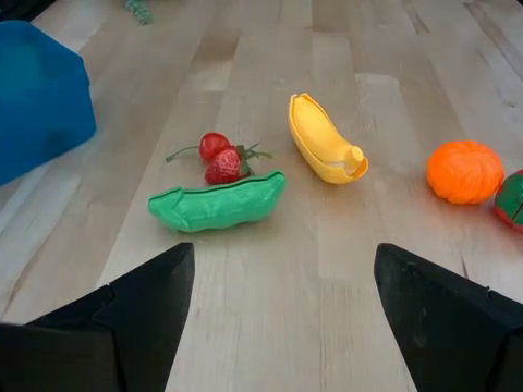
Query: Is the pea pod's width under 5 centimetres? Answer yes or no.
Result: Yes.
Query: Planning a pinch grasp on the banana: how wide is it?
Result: 3.2 centimetres.
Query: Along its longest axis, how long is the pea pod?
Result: 8.3 centimetres.
